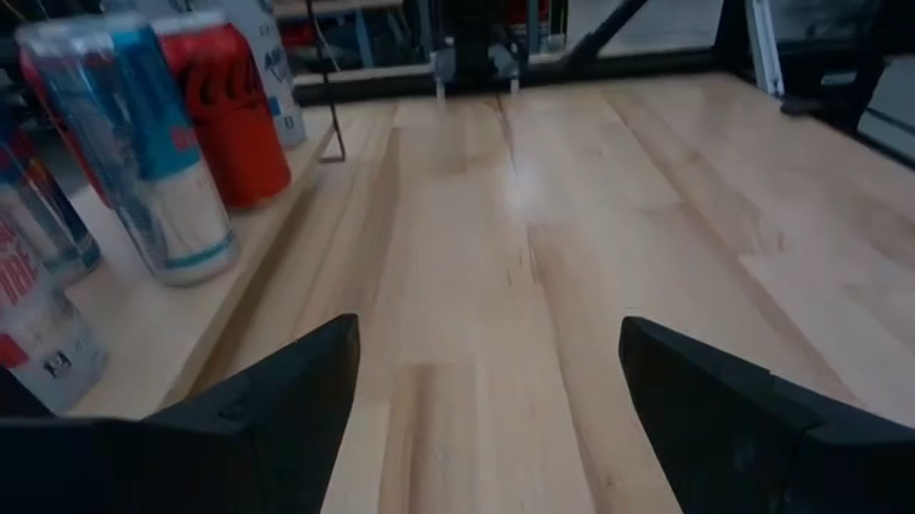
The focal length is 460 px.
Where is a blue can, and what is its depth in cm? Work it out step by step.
Position in the image: (96, 56)
Edge pixels: (93, 165), (186, 114)
Apparent size = sqrt((186 - 93)^2 + (165 - 114)^2) = 106 px
Physical size: about 5.0 cm
Distance = focal length * physical size / apparent size = 460 * 5.0 / 106 = 21.7 cm
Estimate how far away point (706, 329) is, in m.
0.270
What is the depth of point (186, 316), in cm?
24.7
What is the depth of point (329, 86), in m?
0.694
